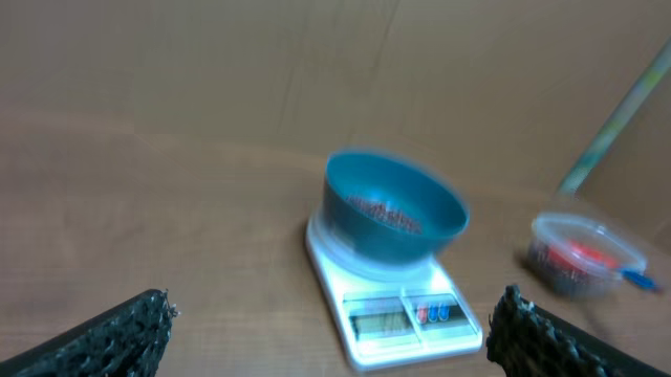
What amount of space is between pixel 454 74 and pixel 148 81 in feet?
1.81

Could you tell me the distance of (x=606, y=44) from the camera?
755mm

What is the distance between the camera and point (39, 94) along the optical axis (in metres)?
0.48

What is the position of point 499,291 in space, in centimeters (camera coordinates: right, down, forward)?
(21.7, 13.7, 45.3)

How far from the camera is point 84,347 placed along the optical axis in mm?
65

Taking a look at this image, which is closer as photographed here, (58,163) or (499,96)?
(58,163)

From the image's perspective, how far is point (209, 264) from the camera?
0.34 metres

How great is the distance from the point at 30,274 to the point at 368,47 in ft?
1.79

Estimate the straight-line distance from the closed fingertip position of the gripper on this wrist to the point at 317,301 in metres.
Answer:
0.26

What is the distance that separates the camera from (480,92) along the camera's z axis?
71.8 cm

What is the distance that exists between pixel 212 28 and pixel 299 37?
0.438ft

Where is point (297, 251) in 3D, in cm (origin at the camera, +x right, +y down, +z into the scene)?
(-4.7, 7.3, 39.8)

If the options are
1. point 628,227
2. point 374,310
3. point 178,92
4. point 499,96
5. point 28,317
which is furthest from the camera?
point 628,227

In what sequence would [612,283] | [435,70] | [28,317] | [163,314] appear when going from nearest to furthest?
1. [163,314]
2. [28,317]
3. [612,283]
4. [435,70]

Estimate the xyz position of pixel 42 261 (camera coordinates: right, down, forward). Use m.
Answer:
(-0.251, 0.061, 0.287)

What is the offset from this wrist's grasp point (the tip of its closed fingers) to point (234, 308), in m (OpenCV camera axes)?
(-0.091, 0.073, 0.210)

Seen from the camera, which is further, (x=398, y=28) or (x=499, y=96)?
(x=499, y=96)

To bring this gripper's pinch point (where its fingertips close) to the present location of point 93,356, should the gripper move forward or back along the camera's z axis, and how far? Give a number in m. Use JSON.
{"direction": "back", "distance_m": 0.027}

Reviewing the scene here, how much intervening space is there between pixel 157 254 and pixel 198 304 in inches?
2.85

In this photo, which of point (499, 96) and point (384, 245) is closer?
point (384, 245)

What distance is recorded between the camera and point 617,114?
0.88 metres

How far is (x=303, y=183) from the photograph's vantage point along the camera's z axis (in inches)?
21.40

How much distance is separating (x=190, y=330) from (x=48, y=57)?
450 mm

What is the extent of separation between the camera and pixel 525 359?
3.28 inches

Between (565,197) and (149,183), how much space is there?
100.6 cm

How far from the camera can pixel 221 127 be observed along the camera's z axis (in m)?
0.59

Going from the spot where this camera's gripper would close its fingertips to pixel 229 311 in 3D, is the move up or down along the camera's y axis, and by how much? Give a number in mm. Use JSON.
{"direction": "down", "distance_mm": 75}
